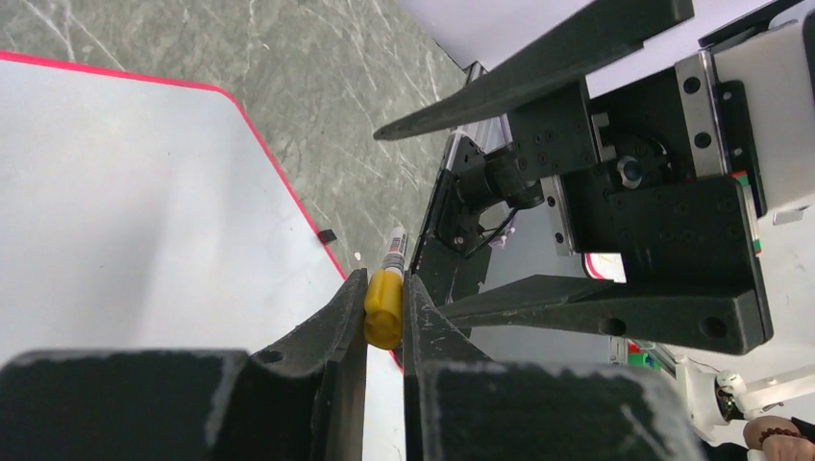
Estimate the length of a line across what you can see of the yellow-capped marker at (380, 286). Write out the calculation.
Real span ≈ 1.0 cm
Endpoints: (369, 286), (401, 288)
Span in pixels = √((401 - 369)² + (288 - 286)²) = 32 px
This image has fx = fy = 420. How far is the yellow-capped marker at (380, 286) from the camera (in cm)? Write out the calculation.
Depth = focal length × real span / span in pixels = 420 × 1.0 / 32 = 13.1 cm
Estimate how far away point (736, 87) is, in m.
0.140
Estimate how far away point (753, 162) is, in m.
0.141
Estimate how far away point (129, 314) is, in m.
0.216
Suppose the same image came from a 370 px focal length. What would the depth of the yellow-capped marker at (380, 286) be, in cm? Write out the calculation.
Depth = focal length × real span / span in pixels = 370 × 1.0 / 32 = 11.6 cm
